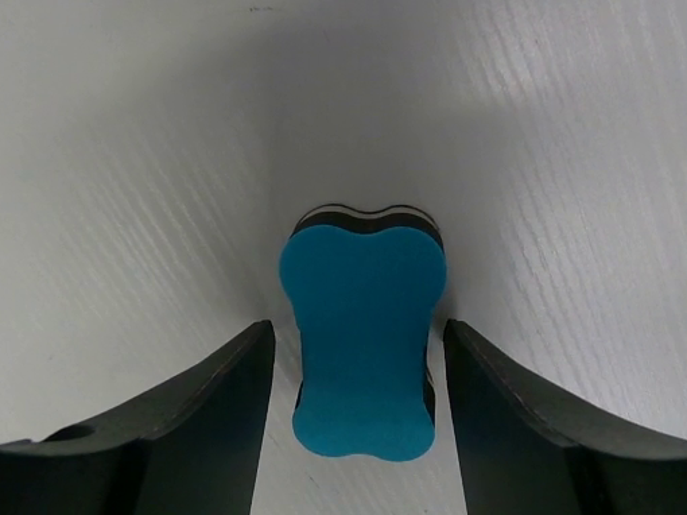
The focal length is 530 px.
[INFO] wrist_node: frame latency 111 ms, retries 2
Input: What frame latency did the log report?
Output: 111 ms
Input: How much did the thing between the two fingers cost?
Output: I can't tell its price from the photo.
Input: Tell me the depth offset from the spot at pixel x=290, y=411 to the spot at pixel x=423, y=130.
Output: roughly -4.0cm
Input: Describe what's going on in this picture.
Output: A teal, bone-shaped item with a dark layer beneath it sits on a pale grey, shiny surface with faint streaks. Two black gripper fingers come in from the lower left and lower right, one on each side of it.
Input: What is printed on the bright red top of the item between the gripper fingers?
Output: The top of that item is teal blue, not red, and it looks plain with nothing printed on it.
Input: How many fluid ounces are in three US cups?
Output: Three US cups is 24 US fluid ounces.
